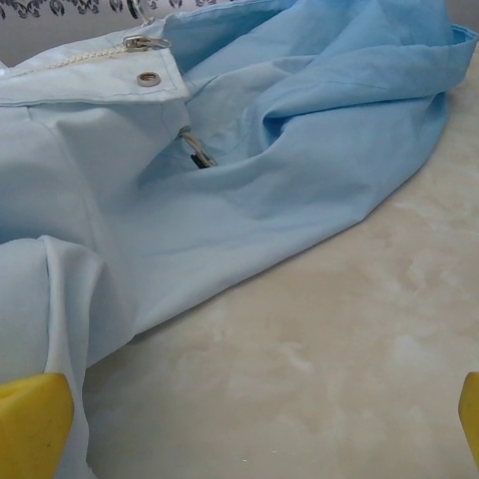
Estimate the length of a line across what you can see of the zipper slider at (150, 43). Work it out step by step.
True size ≈ 2.6 cm
Edges: (123, 43), (170, 43)
Size in the image = 170 - 123 = 47 px
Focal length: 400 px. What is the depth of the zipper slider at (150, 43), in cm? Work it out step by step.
Depth = focal length * true size / size in the image = 400 * 2.6 / 47 = 22.1 cm
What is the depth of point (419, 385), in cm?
16.3
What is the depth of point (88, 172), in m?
0.17
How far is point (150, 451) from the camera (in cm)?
15.1
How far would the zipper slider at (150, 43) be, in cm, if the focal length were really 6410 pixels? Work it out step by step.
Depth = focal length * true size / size in the image = 6410 * 2.6 / 47 = 354.6 cm
